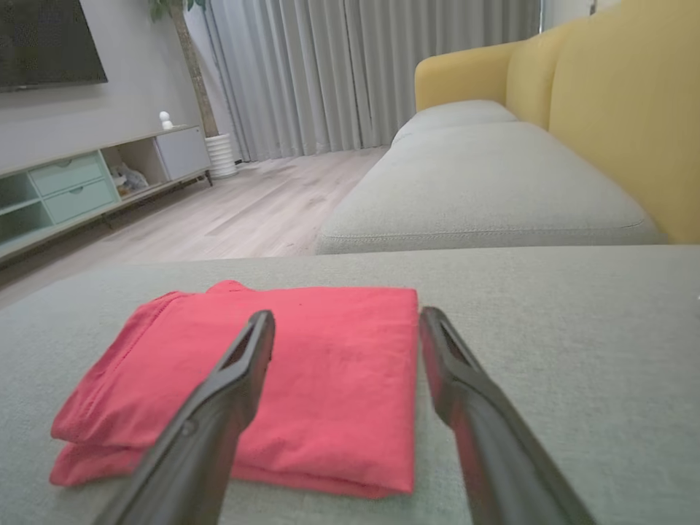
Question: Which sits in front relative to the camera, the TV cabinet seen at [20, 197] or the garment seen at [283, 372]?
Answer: garment

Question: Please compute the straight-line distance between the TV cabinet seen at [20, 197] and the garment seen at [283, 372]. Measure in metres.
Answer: 2.28

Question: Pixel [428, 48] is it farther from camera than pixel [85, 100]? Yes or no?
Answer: yes

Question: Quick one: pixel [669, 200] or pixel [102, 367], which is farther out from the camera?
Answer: pixel [669, 200]

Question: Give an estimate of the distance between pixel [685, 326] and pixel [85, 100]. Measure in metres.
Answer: 3.04

